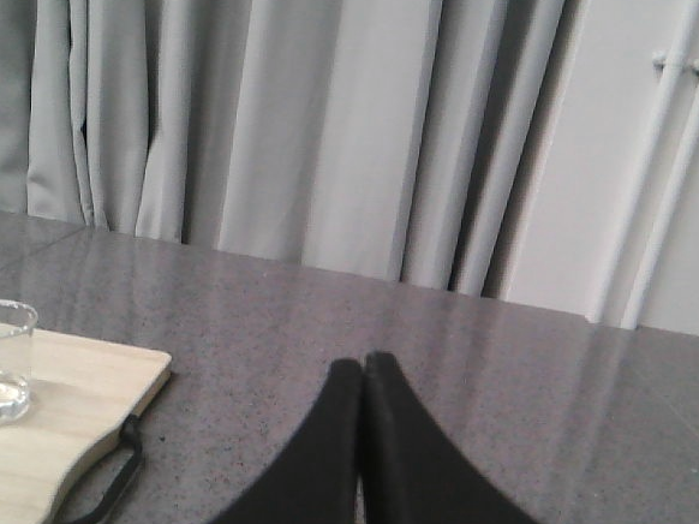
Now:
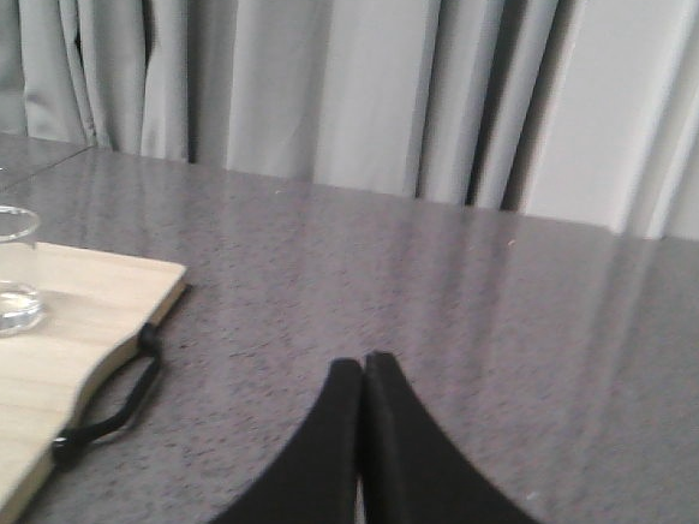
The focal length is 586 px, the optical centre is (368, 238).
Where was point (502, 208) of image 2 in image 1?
[483, 295]
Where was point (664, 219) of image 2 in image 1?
[638, 310]
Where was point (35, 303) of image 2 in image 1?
[24, 394]
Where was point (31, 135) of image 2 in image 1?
[31, 214]
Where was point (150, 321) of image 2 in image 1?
[133, 412]
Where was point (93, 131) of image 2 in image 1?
[91, 211]
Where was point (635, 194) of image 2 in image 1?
[610, 285]
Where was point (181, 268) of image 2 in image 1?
[167, 356]
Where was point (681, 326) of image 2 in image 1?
[651, 422]
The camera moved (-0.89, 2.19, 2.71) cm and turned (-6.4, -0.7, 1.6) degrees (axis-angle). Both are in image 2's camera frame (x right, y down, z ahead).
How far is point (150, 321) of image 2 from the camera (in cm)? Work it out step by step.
In image 1: (133, 412)
Lens distortion: small
With the camera's turn undone = (133, 412) rotated by (6.4, 0.7, -1.6) degrees = (151, 348)
Shift in y = 348 - 321 = 27 px
Pixels from centre = 348 - 238 = 110 px
Depth = (focal length × move down - pixels from centre × move ahead) / shift = (586 × 2.19 - 110 × 2.71) / 27 = (1283.34 - 298.1) / 27 = 985.24 / 27 = 36.5 cm
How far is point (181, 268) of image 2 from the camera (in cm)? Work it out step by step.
In image 1: (167, 356)
Lens distortion: small
With the camera's turn undone = (167, 356) rotated by (6.4, 0.7, -1.6) degrees = (181, 294)
Shift in y = 294 - 268 = 26 px
Pixels from centre = 294 - 238 = 56 px
Depth = (focal length × move down - pixels from centre × move ahead) / shift = (586 × 2.19 - 56 × 2.71) / 26 = (1283.34 - 151.76) / 26 = 1131.58 / 26 = 43.5 cm
